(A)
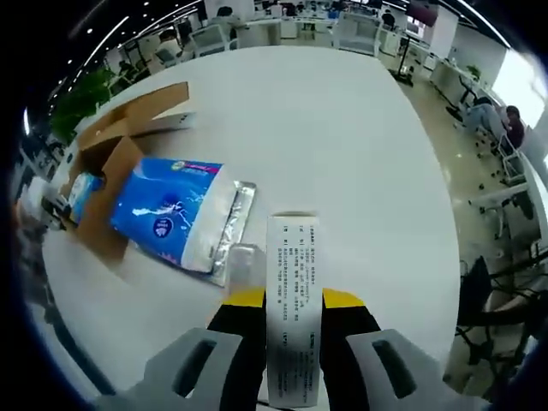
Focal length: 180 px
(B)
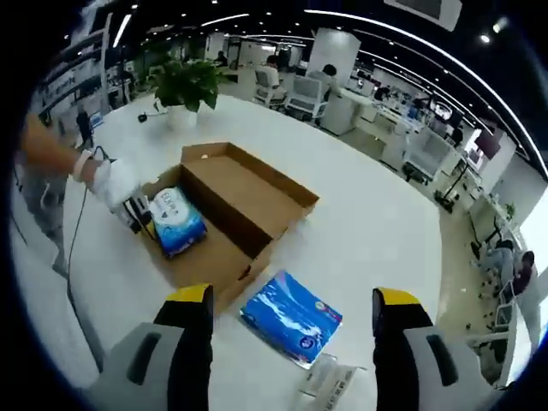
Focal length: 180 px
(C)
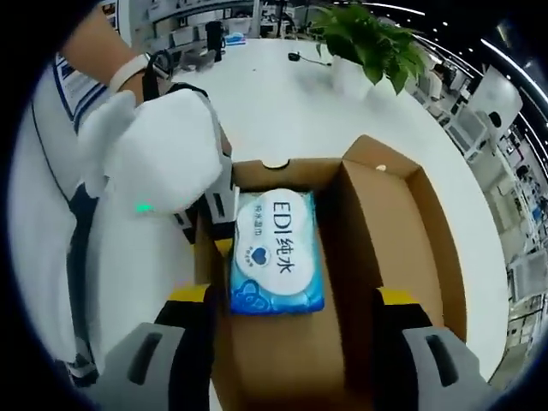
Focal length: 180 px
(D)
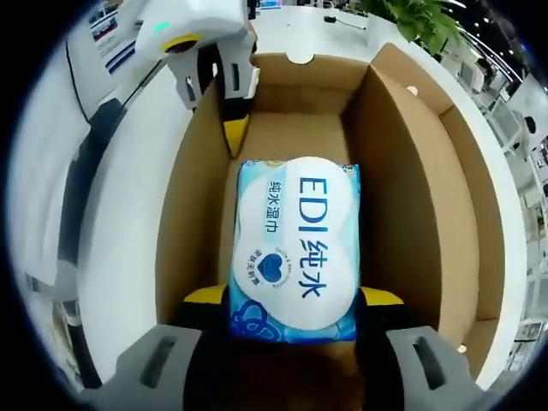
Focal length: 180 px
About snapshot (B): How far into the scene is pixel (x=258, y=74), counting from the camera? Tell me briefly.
That's 2158 mm.
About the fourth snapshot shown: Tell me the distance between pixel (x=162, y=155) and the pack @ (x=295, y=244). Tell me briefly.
About 222 mm apart.
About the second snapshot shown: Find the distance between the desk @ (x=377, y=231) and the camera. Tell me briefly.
463 mm.
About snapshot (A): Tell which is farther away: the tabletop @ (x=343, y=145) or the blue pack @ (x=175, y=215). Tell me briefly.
The tabletop is further.
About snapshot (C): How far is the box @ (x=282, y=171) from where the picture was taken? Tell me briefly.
About 191 mm from the camera.
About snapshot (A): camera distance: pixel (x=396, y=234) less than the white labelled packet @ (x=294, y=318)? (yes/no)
No
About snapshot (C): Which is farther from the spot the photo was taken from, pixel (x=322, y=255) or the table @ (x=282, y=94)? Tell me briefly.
Farther: the table @ (x=282, y=94)
